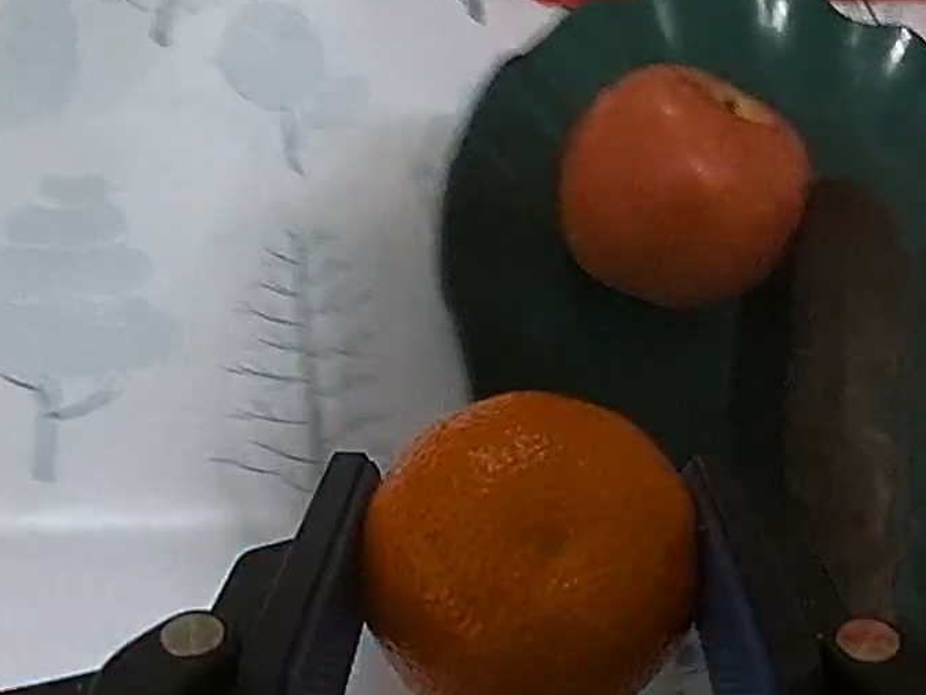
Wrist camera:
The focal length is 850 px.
Operator: A scan reads the image's pixels row by row starting from the top. Which does it reach first, the small orange at (525, 539) or the apple?
Robot: The apple
Operator: If image x increased to the left instead, would the x of the apple minus the x of the small orange at (525, 539) be negative or positive?
Robot: Negative
Operator: Would shoving the apple leftward bring it closer to the middle of the picture?
Robot: Yes
